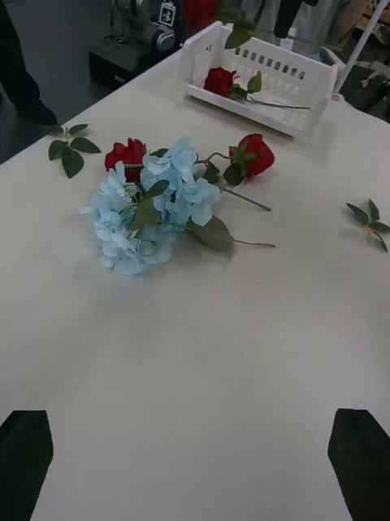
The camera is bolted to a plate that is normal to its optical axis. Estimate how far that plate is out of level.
about 39 degrees
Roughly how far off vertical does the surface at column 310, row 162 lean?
about 90 degrees
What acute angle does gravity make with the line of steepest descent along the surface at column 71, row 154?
about 85 degrees
